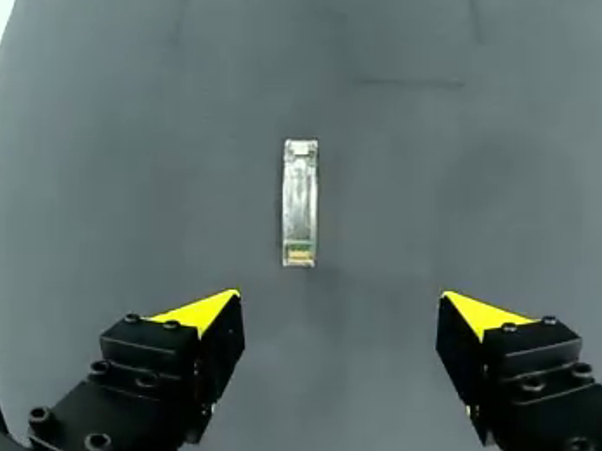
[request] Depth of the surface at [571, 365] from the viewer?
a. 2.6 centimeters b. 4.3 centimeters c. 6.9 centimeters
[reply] c.
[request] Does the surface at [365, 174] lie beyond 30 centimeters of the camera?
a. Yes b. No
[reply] b.
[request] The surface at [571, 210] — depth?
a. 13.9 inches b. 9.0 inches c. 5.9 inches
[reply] c.
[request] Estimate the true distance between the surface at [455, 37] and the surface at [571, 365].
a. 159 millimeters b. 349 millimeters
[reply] a.
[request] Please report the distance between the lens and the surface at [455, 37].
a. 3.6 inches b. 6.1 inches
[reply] b.
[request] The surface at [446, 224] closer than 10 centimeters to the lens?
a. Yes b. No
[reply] b.
